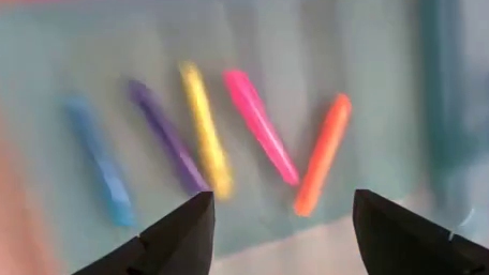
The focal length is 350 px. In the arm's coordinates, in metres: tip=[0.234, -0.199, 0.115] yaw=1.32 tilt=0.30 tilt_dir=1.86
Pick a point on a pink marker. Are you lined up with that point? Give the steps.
Pink marker: pixel (240, 87)
Spot straight below the gripper: (222, 133)
Error right in the image ≈ 0.012 m
Error up in the image ≈ 0.030 m
Image right, in the arm's axes = (cos(yaw), sin(yaw)) = (cos(1.32), sin(1.32)) = (0.248, 0.969)
Image up, in the arm's axes = (-sin(yaw), cos(yaw)) = (-0.969, 0.248)
Move = error right * image right + error up * image up = 0.012 * (0.248, 0.969) + 0.030 * (-0.969, 0.248) = (-0.026, 0.019) m
Target = tip + move = (0.234, -0.199) + (-0.026, 0.019) = (0.208, -0.180) m
Length of the move = sqrt((-0.026)^2 + 0.019^2) = 0.032 m
Lined up (within 0.02 m)? 0.032 >= 0.02, so no
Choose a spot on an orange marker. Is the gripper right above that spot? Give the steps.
Orange marker: pixel (332, 130)
Spot straight below the gripper: (222, 133)
Error right in the image ≈ 0.076 m
Error up in the image ≈ 0.000 m
Image right, in the arm's axes = (cos(yaw), sin(yaw)) = (cos(1.32), sin(1.32)) = (0.248, 0.969)
Image up, in the arm's axes = (-sin(yaw), cos(yaw)) = (-0.969, 0.248)
Move = error right * image right + error up * image up = 0.076 * (0.248, 0.969) + 0.000 * (-0.969, 0.248) = (0.019, 0.074) m
Target = tip + move = (0.234, -0.199) + (0.019, 0.074) = (0.253, -0.125) m
Length of the move = sqrt(0.019^2 + 0.074^2) = 0.076 m
Lined up (within 0.02 m)? 0.076 >= 0.02, so no
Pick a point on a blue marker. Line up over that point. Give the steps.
Blue marker: pixel (83, 119)
Spot straight below the gripper: (222, 133)
Error right in the image ≈ -0.084 m
Error up in the image ≈ 0.013 m
Image right, in the arm's axes = (cos(yaw), sin(yaw)) = (cos(1.32), sin(1.32)) = (0.248, 0.969)
Image up, in the arm's axes = (-sin(yaw), cos(yaw)) = (-0.969, 0.248)
Move = error right * image right + error up * image up = -0.084 * (0.248, 0.969) + 0.013 * (-0.969, 0.248) = (-0.033, -0.078) m
Target = tip + move = (0.234, -0.199) + (-0.033, -0.078) = (0.201, -0.277) m
Length of the move = sqrt((-0.033)^2 + (-0.078)^2) = 0.085 m
Lined up before the move (within 0.02 m)? 0.085 >= 0.02, so no
